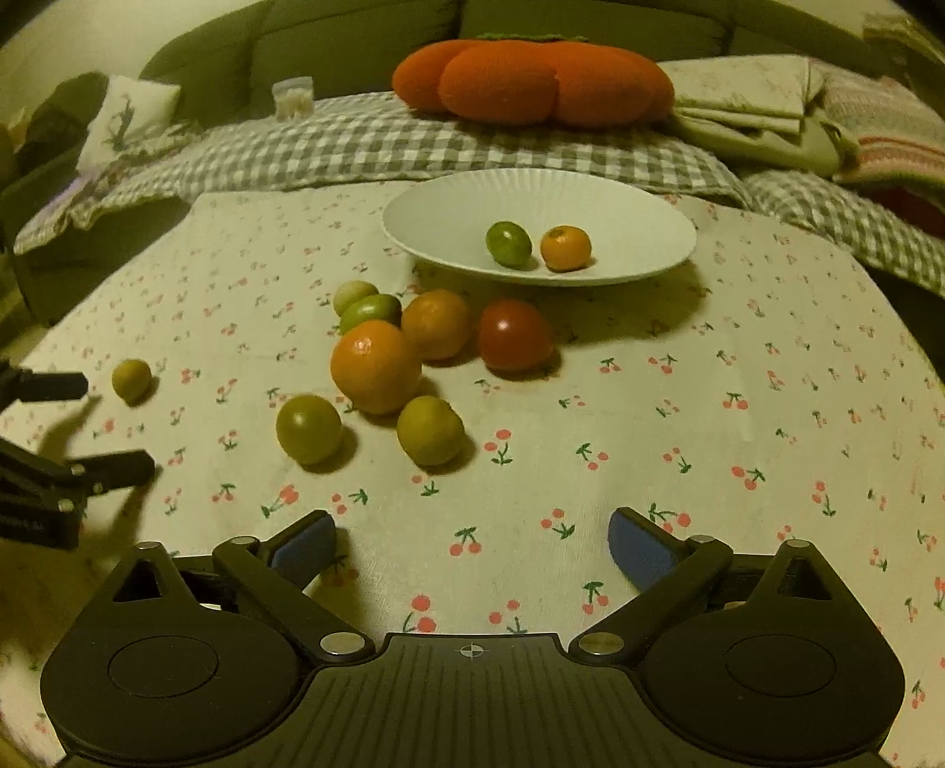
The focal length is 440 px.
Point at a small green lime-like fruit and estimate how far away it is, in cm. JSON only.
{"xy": [310, 428], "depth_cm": 16.8}
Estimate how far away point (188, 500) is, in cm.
16.2
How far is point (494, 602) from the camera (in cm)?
13.4
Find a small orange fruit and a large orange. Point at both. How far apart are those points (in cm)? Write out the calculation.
Small orange fruit: pixel (437, 318), depth ≈ 21.0 cm
Large orange: pixel (375, 366), depth ≈ 17.5 cm
Gap across the image ≈ 3.5 cm
Depth gap = 21.0 - 17.5 = 3.5 cm
Distance = √(gap across the image² + depth gap²) = √(3.5² + 3.5²) = 4.9 cm
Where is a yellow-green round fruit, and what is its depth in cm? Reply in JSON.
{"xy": [133, 374], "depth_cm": 20.5}
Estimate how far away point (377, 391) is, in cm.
17.8
